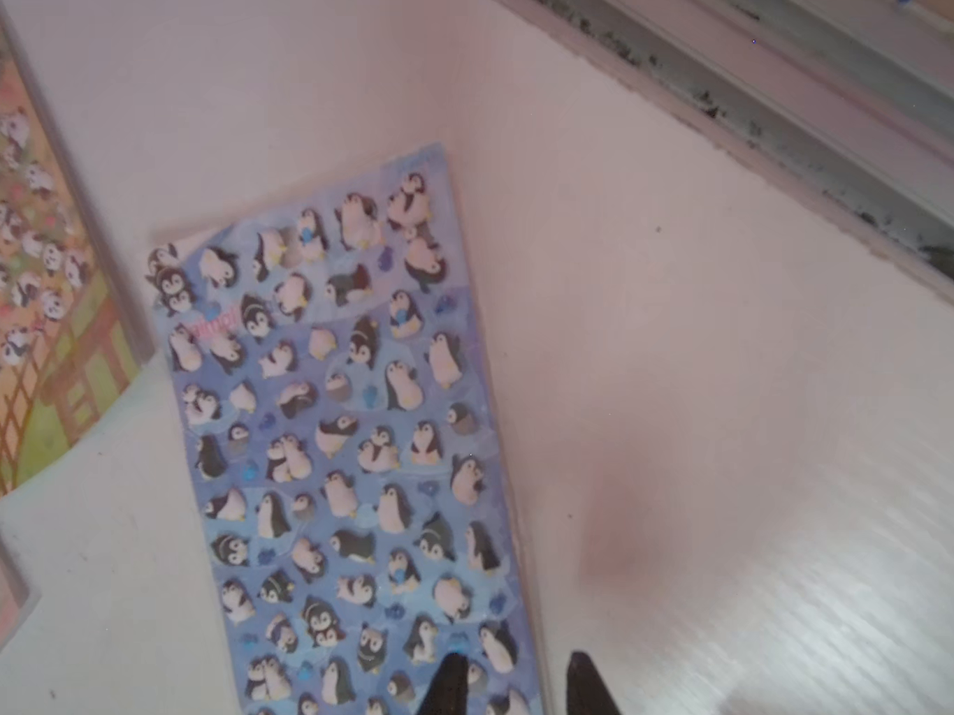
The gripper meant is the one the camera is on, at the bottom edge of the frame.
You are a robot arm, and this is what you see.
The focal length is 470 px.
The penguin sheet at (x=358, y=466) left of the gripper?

Yes.

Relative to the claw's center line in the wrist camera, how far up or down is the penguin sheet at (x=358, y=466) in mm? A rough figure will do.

The penguin sheet at (x=358, y=466) is 19 millimetres up.

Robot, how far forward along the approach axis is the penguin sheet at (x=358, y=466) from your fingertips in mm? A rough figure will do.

That'd be 45 millimetres.

